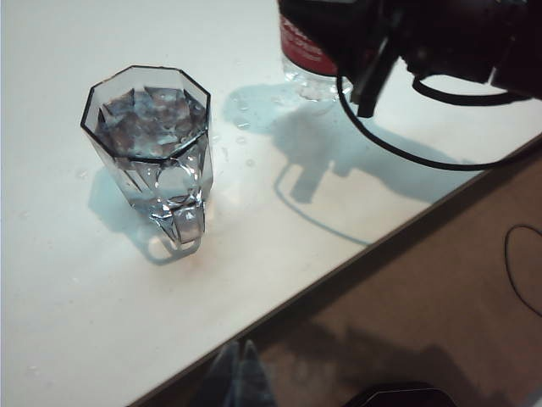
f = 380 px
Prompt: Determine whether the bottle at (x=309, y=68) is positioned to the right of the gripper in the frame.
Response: Yep.

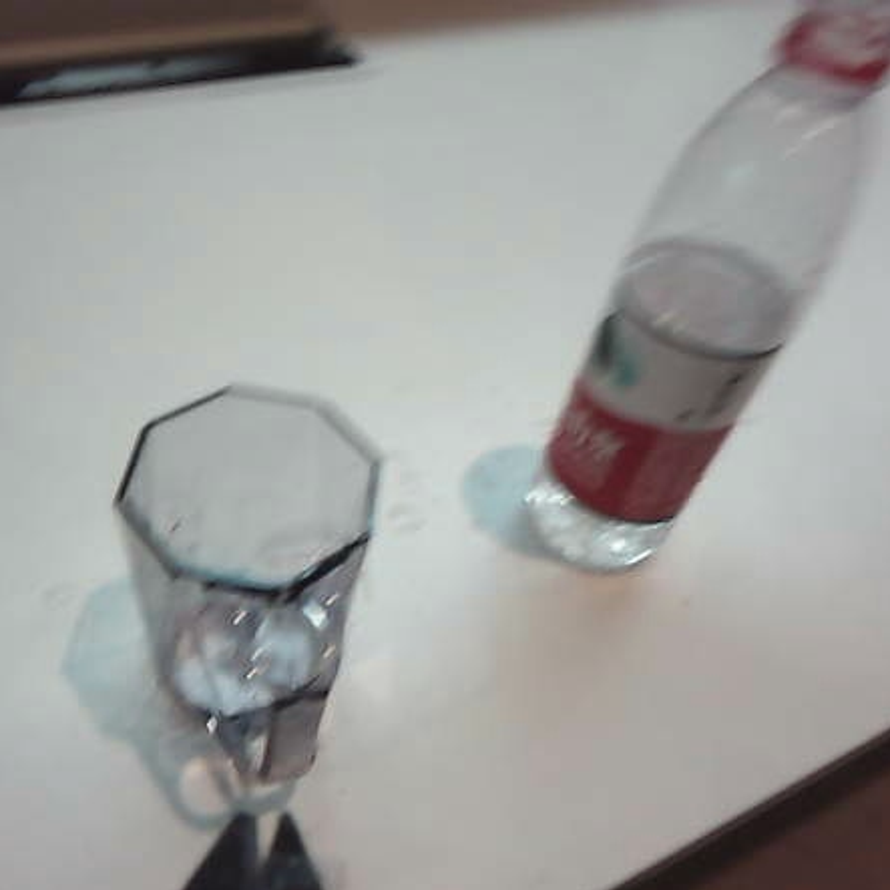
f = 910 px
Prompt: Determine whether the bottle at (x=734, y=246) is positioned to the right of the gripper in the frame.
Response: Yep.

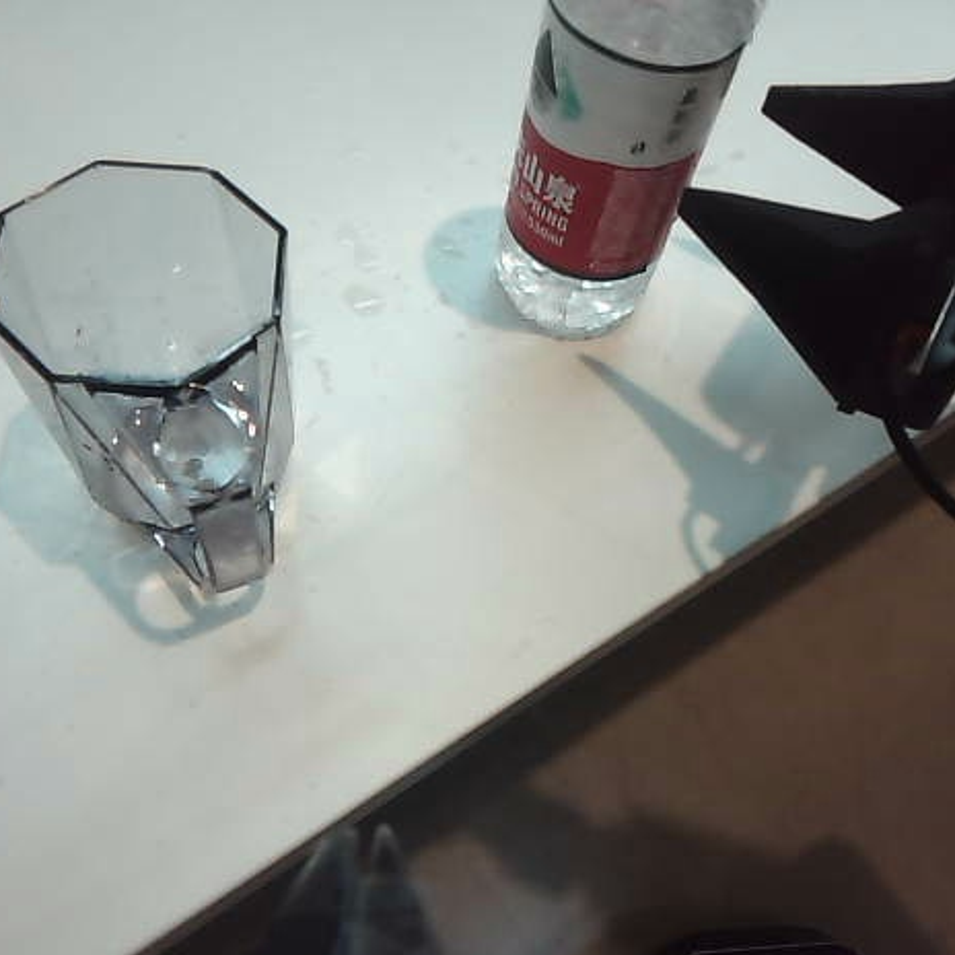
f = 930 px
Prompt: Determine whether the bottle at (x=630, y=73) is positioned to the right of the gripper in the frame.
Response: Yep.

